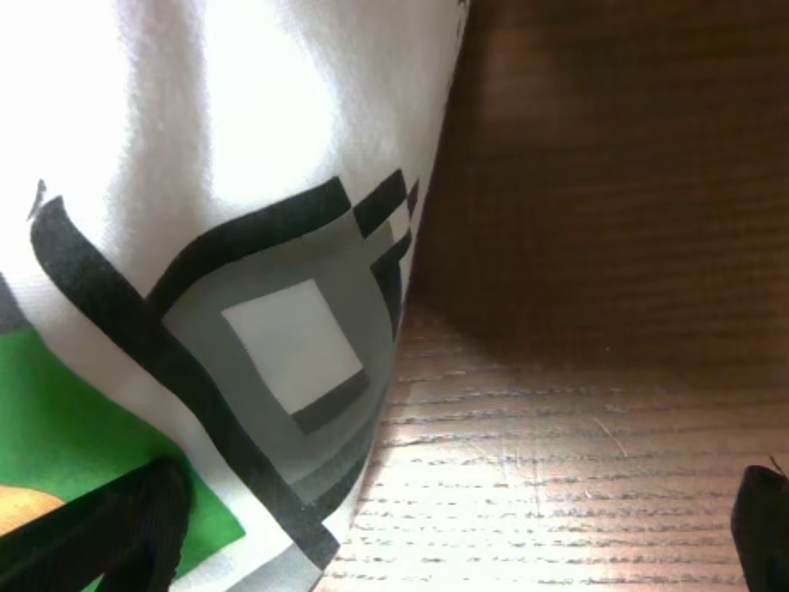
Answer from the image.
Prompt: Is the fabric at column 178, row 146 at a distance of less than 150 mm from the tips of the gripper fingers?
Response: Yep

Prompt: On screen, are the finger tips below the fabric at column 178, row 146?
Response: Yep

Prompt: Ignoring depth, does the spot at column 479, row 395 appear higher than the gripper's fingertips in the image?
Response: Yep

